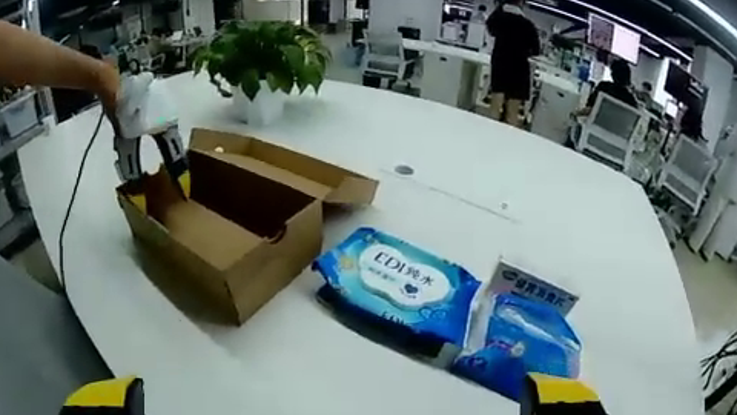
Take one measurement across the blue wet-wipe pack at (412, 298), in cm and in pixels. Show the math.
Physical size: about 17.9 cm
Endpoints: (317, 258), (467, 322)
Apparent size = sqrt((467 - 317)^2 + (322 - 258)^2) = 163 px
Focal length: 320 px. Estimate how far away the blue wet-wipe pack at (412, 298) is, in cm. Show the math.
Depth = focal length * physical size / apparent size = 320 * 17.9 / 163 = 35.1 cm
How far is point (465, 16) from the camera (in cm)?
442.9
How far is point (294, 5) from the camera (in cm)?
504.8
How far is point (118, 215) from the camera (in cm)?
51.3
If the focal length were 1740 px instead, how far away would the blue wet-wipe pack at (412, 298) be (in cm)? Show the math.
Depth = focal length * physical size / apparent size = 1740 * 17.9 / 163 = 191.1 cm
